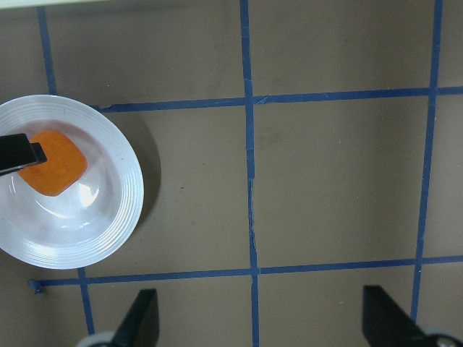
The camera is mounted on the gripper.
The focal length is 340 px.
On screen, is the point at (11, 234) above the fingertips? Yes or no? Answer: yes
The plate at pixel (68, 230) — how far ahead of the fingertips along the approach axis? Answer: 28 cm
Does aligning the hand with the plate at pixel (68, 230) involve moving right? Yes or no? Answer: no
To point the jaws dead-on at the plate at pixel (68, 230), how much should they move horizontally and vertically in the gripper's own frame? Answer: 23 cm to the left; 5 cm down
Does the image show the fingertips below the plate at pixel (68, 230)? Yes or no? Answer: yes
